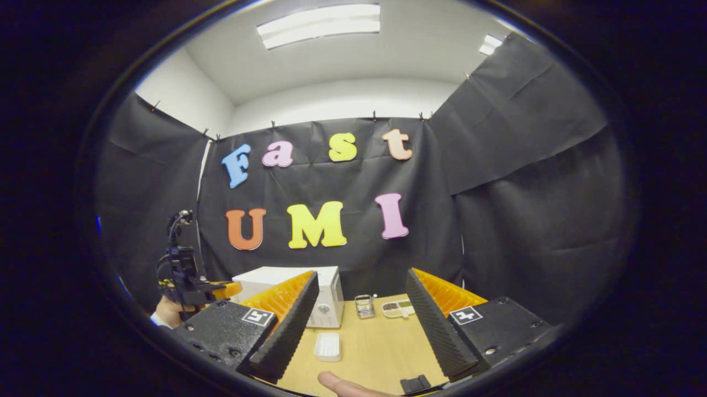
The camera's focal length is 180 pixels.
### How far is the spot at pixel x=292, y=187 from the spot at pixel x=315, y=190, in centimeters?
Close to 16.3 cm.

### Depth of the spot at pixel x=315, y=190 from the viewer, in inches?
About 44.7 in.

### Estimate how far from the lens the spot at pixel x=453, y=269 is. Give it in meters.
Somewhere near 0.940 m.

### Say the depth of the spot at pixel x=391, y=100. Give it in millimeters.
Roughly 1818 mm.

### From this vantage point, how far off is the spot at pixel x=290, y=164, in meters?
Roughly 1.179 m.

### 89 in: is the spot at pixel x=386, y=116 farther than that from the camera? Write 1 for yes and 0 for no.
0

